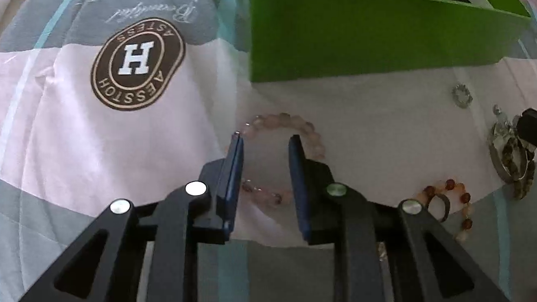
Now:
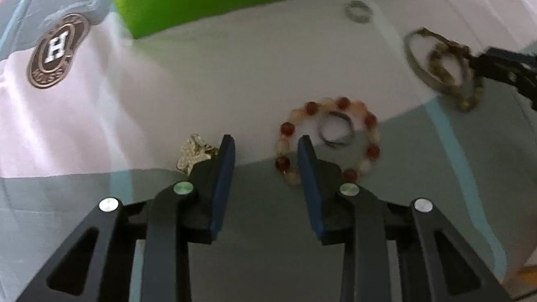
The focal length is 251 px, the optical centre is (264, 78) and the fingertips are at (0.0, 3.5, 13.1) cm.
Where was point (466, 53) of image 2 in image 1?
[528, 147]
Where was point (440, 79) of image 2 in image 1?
[508, 170]
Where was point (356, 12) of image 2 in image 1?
[460, 96]
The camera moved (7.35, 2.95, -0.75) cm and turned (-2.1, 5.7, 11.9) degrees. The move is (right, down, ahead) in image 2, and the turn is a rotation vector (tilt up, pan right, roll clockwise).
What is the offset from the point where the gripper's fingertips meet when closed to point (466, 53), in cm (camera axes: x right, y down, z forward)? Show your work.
Match in image 1: (528, 147)
Lens distortion: too large to triangulate
Depth by eye ≈ 16.1 cm
Right of the camera ≈ 17.2 cm
Down from the camera ≈ -2.1 cm
From the fingertips = (right, down, depth) - fingertips = (17.2, -2.1, 16.1) - (0.0, 3.5, 13.1) = (17.2, -5.6, 3.0) cm
Between the fingers? no
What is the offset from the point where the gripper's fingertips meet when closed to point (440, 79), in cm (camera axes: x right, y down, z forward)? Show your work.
Match in image 1: (508, 170)
Lens distortion: too large to triangulate
Depth by eye ≈ 15.0 cm
Right of the camera ≈ 12.8 cm
Down from the camera ≈ 0.1 cm
From the fingertips = (right, down, depth) - fingertips = (12.8, 0.1, 15.0) - (0.0, 3.5, 13.1) = (12.8, -3.4, 1.9) cm
Between the fingers? no
